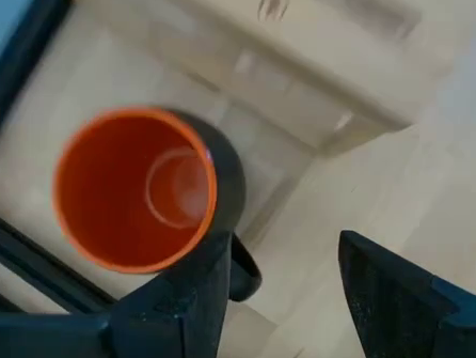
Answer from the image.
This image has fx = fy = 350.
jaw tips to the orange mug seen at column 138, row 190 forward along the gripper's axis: 12.3 centimetres
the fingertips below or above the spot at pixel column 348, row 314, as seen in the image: above
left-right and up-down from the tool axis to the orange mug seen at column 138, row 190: 8.8 centimetres left and 3.0 centimetres down
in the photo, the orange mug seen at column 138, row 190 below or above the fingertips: above
